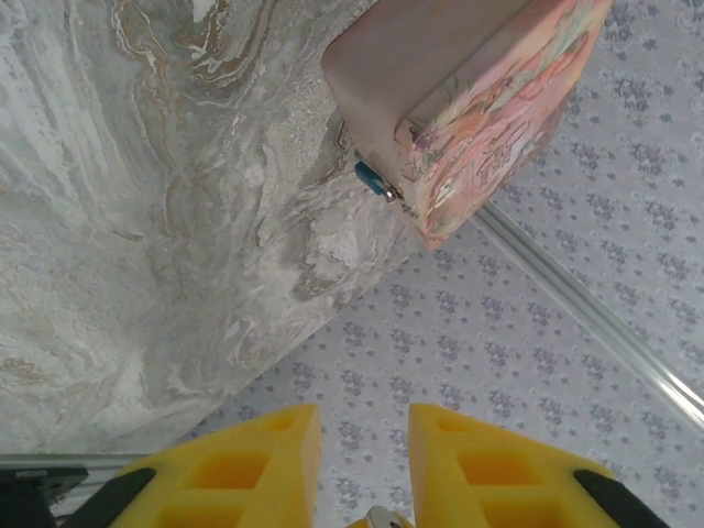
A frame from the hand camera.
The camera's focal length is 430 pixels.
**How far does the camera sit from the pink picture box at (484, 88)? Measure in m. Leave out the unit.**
0.240

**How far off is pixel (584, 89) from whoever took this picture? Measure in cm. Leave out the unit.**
53.7

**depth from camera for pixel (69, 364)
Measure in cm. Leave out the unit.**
32.2

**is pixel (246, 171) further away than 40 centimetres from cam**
no

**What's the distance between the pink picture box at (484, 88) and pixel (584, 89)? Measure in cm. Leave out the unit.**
39.0

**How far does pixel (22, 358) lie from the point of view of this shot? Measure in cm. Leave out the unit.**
28.2

